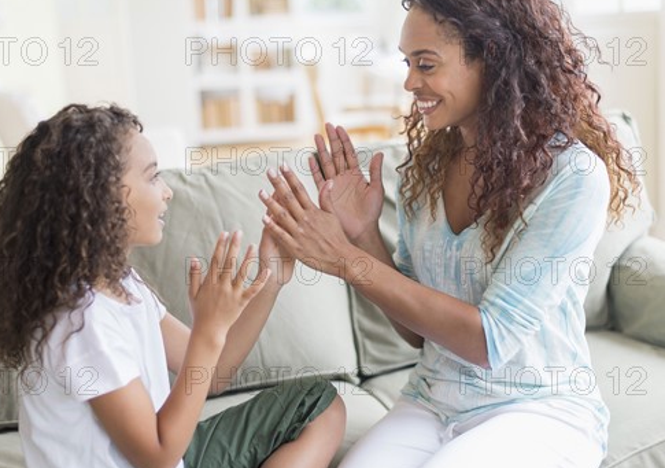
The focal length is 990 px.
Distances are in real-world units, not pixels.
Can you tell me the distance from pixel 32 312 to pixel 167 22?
578 centimetres

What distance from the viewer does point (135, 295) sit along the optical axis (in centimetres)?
145

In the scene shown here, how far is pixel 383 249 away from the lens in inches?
66.5

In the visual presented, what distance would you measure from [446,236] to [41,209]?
0.64 m

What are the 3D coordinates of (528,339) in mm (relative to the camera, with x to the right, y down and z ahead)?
(307, 165, 1553)

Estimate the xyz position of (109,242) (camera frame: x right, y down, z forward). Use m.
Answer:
(-0.31, 0.01, 1.35)

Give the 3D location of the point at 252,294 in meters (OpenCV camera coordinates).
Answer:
(-0.11, 0.08, 1.38)

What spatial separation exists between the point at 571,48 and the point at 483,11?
18cm

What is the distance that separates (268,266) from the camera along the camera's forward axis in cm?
159

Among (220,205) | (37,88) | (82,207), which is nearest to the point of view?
(82,207)

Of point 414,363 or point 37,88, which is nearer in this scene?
point 414,363

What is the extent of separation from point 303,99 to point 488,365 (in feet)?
20.8

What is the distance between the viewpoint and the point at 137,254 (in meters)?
1.91

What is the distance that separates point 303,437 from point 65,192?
0.56 m

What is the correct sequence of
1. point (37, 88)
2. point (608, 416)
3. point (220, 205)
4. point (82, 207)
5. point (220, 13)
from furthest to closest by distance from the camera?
point (220, 13)
point (37, 88)
point (220, 205)
point (608, 416)
point (82, 207)

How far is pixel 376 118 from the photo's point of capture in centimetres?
587

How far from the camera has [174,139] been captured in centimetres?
434

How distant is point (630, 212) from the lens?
2204 millimetres

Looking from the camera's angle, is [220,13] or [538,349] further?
[220,13]

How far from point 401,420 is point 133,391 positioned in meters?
0.49

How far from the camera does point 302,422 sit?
1612mm

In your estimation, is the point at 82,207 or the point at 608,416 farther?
the point at 608,416

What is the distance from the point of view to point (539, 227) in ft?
4.90
